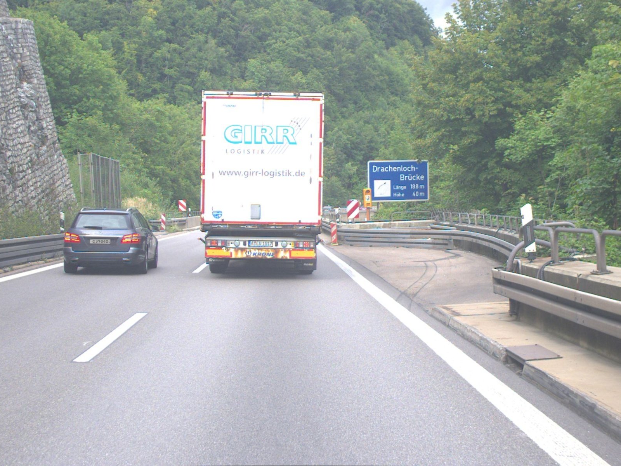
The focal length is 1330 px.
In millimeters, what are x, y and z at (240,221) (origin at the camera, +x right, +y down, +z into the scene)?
(-1417, -220, 26931)

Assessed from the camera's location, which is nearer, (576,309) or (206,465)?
(206,465)

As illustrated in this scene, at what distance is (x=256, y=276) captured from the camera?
93.4 ft

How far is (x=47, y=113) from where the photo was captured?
46.8 m

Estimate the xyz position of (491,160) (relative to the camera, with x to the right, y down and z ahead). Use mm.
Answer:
(7706, -3050, 56839)

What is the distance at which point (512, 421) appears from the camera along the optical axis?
374 inches

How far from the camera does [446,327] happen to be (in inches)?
668

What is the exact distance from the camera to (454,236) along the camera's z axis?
1876 inches

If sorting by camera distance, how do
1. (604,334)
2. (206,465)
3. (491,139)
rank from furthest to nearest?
(491,139), (604,334), (206,465)

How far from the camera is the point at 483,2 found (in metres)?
57.0

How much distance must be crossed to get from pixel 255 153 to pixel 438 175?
39.2 meters

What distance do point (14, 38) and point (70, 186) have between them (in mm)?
6464

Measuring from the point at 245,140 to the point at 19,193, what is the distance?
29.6 ft

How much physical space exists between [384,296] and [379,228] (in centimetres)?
3118

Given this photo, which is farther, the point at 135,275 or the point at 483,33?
the point at 483,33

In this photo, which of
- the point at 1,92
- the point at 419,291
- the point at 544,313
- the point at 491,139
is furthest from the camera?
the point at 491,139

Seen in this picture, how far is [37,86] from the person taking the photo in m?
47.2

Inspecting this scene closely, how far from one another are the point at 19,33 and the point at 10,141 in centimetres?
899

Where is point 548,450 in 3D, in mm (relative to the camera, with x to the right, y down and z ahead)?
(1516, 1374, 8513)

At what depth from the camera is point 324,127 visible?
26.9 metres

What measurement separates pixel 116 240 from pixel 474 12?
32.3 meters

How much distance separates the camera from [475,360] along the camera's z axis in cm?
1335

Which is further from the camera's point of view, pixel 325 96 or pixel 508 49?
pixel 508 49
